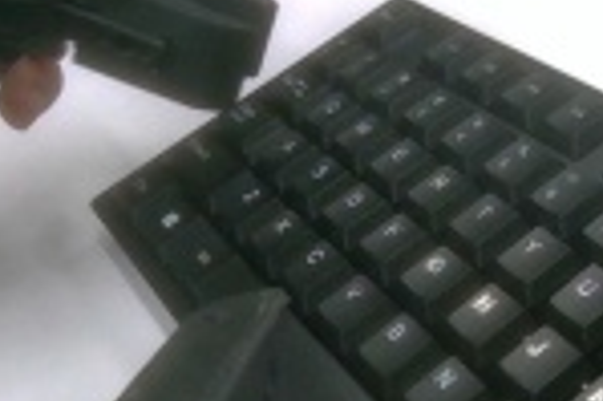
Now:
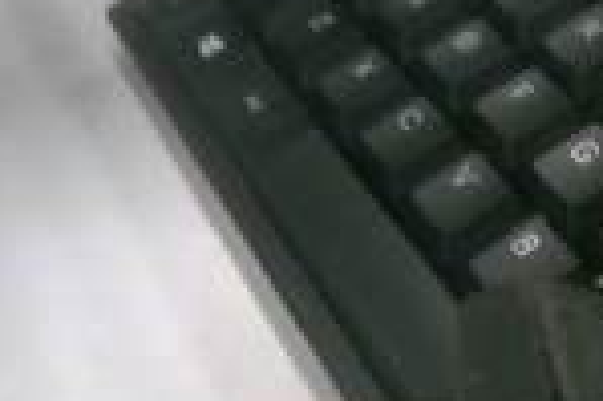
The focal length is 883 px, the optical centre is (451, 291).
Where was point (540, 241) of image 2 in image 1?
[405, 328]
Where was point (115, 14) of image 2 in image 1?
[97, 203]
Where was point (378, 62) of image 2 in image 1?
[292, 220]
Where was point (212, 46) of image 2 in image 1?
[171, 220]
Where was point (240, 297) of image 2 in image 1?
hidden
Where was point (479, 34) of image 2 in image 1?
[363, 193]
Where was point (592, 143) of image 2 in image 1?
[441, 259]
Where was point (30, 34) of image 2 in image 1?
[29, 225]
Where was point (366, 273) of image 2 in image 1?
[287, 364]
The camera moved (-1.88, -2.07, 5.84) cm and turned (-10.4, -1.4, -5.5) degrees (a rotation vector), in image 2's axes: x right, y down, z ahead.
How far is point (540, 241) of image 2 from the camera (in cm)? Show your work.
In image 1: (405, 328)
Lens distortion: small
Without the rotation = (405, 328) rotated by (10.4, 1.4, 5.5) degrees = (431, 164)
Shift in x = 431 − 540 = -109 px
Pixels from centre = 431 − 451 = -20 px
Depth = (focal length × move right − pixels from centre × move ahead) ÷ shift = (883 × (-1.88) − (-20) × 5.84) ÷ (-109) = (-1660.04 − (-116.8)) ÷ (-109) = -1543.24 ÷ (-109) = 14.2 cm
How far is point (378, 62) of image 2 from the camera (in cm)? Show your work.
In image 1: (292, 220)
Lens distortion: small
Without the rotation = (292, 220) rotated by (10.4, 1.4, 5.5) degrees = (325, 41)
Shift in x = 325 − 378 = -53 px
Pixels from centre = 325 − 451 = -126 px
Depth = (focal length × move right − pixels from centre × move ahead) ÷ shift = (883 × (-1.88) − (-126) × 5.84) ÷ (-53) = (-1660.04 − (-735.84)) ÷ (-53) = -924.2 ÷ (-53) = 17.4 cm
